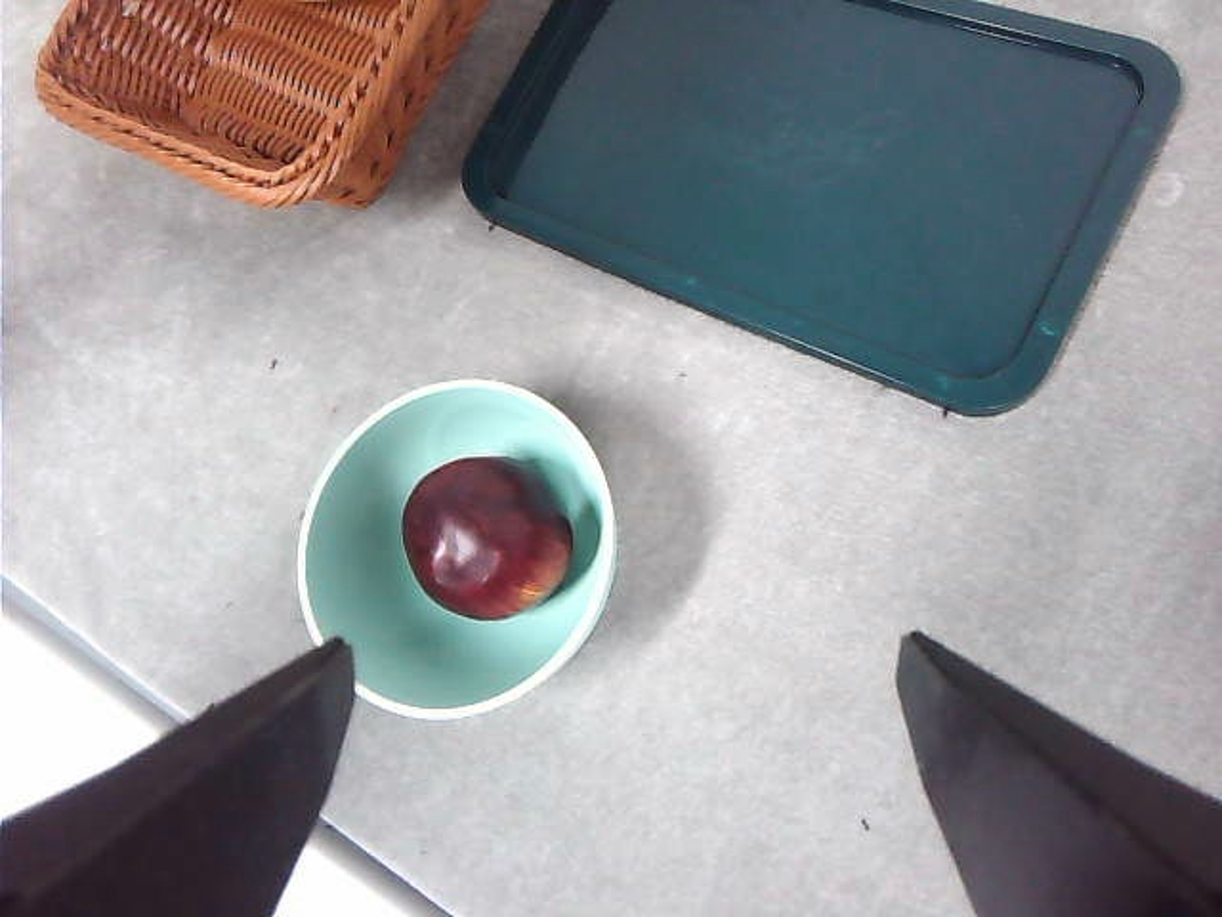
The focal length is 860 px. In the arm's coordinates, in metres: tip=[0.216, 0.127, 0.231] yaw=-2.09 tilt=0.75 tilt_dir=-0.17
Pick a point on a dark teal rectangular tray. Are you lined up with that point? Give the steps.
Dark teal rectangular tray: at (841, 172)
Spot straight below the gripper: (798, 714)
Offset right in the image ~ 0.030 m
Offset up in the image ~ 0.215 m
Image right, in the arm's axes = (cos(yaw), sin(yaw)) = (cos(-2.09), sin(-2.09)) = (-0.496, -0.868)
Image up, in the arm's axes = (-sin(yaw), cos(yaw)) = (0.868, -0.496)
Move = offset right * image right + offset up * image up = 0.030 * (-0.496, -0.868) + 0.215 * (0.868, -0.496) = (0.172, -0.133) m
Goal = tip + move = (0.216, 0.127) + (0.172, -0.133) = (0.388, -0.006) m
Distance to move = sqrt(0.172**2 + (-0.133)**2) = 0.217 m
Lined up (within 0.02 m)? 0.217 >= 0.02, so no
